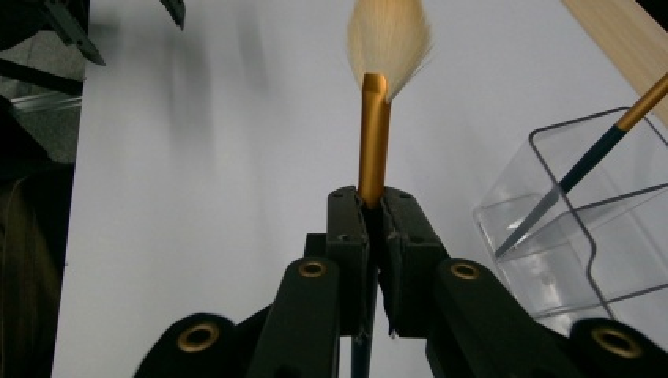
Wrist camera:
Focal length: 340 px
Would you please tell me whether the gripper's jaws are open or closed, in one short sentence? The gripper's jaws are closed around a brush.
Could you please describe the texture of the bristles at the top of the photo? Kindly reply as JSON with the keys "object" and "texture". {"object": "bristles", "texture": "soft and fluffy, with fine hairs"}
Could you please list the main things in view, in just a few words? Black gripper, two brushes, clear container, white surface
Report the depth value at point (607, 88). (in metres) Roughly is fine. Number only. 0.31
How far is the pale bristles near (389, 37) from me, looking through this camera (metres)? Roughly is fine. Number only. 0.09
